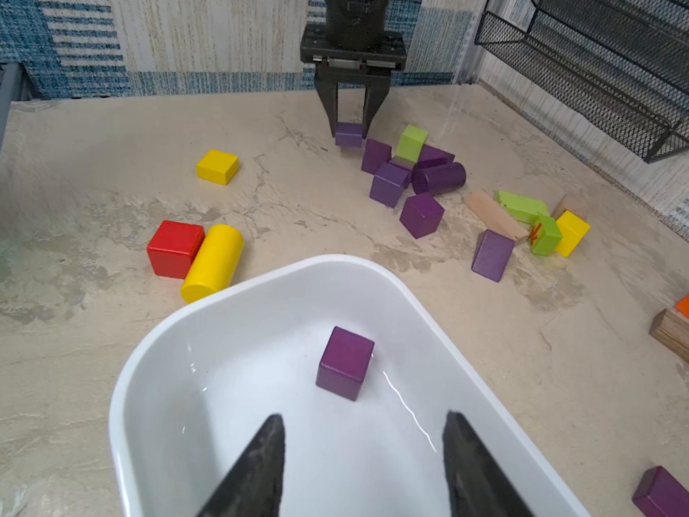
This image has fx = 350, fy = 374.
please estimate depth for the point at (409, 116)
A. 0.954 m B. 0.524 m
B
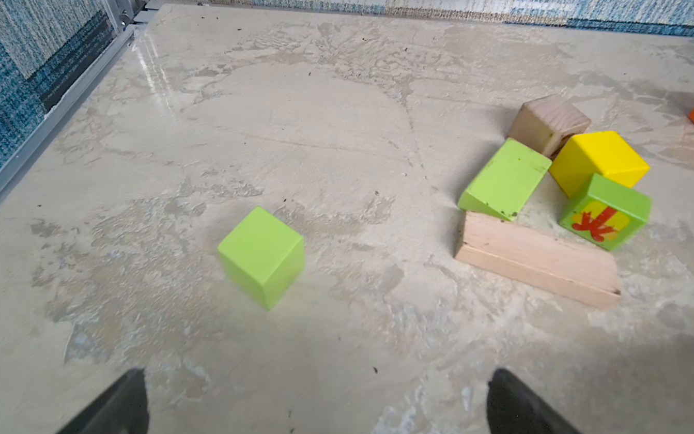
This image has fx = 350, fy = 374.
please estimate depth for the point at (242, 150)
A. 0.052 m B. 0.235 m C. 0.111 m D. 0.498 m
B
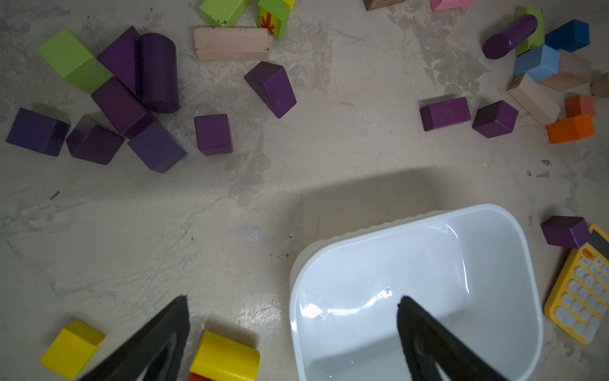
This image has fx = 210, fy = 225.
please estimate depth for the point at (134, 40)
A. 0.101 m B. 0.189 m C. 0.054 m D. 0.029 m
B
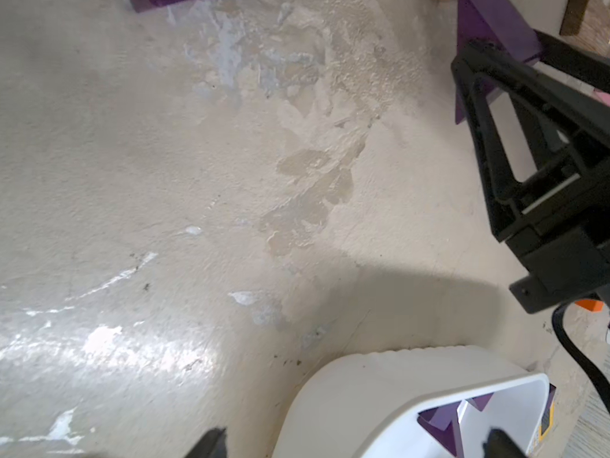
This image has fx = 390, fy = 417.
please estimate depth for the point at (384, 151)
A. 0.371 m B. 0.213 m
B
